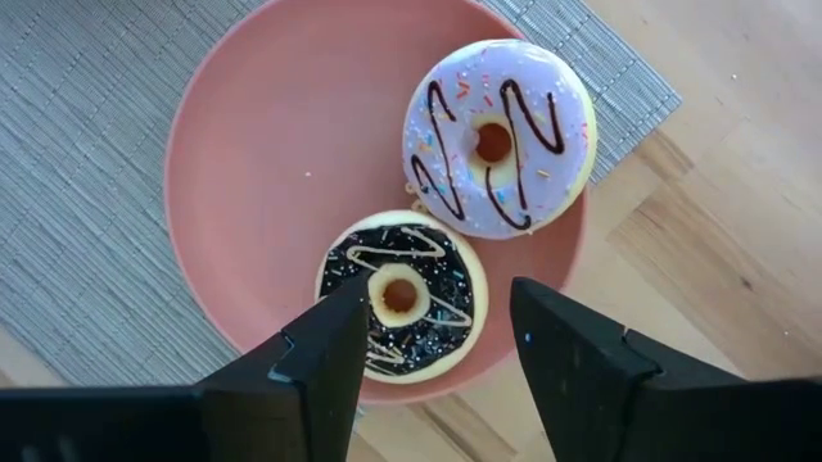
Q1. Teleop here, how wide is the lilac-iced donut at pixel 498,135 so I can set the jaws?
Options: 1.1 inches | 1.8 inches | 2.9 inches | 4.7 inches
A1. 2.9 inches

Q2. The lilac-iced donut at pixel 498,135 is how far from the camera?
Options: 6.5 inches | 10.1 inches | 2.7 inches | 4.2 inches
A2. 6.5 inches

Q3. Calculate the distance from the dark-iced donut at pixel 402,308 to the lilac-iced donut at pixel 498,135.
Options: 5.0 inches | 3.2 inches
A3. 3.2 inches

